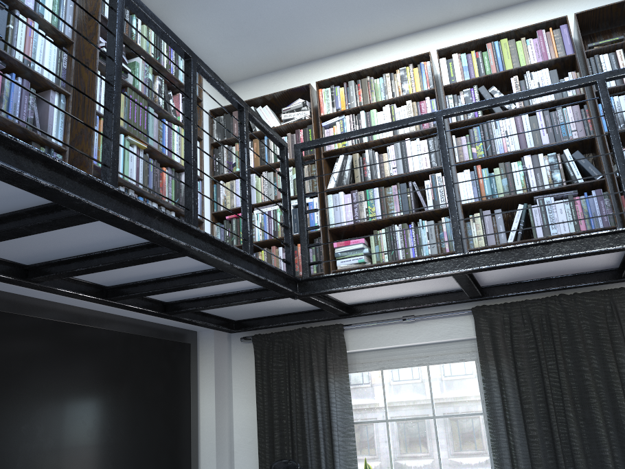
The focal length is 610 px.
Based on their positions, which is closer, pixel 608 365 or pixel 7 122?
pixel 7 122

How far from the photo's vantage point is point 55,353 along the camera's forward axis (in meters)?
3.04

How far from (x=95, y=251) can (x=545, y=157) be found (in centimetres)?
269

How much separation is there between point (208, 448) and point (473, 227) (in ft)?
7.43

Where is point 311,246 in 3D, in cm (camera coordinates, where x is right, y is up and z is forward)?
(-1, -7, 345)

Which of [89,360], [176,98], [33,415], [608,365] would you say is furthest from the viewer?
[176,98]

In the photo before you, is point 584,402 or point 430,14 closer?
point 584,402

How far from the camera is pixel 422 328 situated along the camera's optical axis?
403cm

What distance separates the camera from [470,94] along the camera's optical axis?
4.03 m

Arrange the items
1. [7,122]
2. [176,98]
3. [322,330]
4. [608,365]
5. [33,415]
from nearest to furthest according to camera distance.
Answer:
1. [7,122]
2. [33,415]
3. [608,365]
4. [176,98]
5. [322,330]

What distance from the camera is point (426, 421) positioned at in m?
4.01

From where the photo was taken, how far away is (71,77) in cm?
286

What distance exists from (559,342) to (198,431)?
7.85ft

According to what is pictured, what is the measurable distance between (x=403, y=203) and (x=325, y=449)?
1.67 meters

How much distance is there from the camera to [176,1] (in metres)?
4.09

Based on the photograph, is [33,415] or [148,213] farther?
[33,415]

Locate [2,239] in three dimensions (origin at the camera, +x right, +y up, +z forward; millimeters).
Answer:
(-1089, -19, 2145)

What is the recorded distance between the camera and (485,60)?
4.07 metres

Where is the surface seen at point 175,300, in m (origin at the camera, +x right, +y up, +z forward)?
(-0.82, -0.39, 3.64)

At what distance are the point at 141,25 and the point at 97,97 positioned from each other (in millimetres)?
779

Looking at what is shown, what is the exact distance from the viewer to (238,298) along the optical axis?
3.53 m

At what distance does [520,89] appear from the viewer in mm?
3921

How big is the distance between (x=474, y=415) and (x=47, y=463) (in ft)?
8.17
